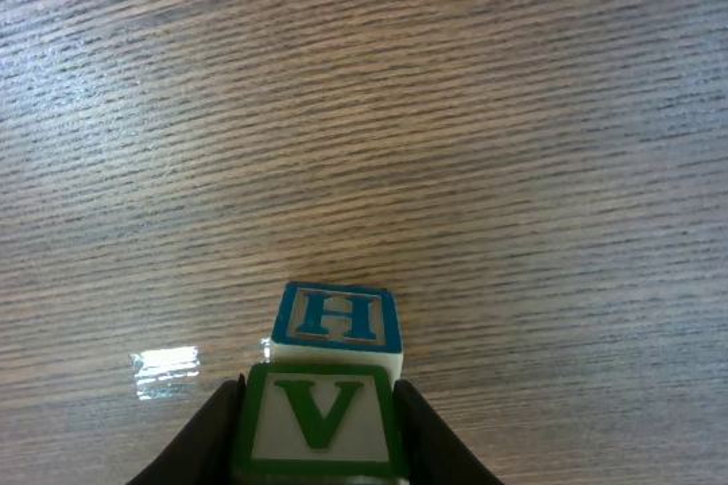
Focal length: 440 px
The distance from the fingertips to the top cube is 2 centimetres.
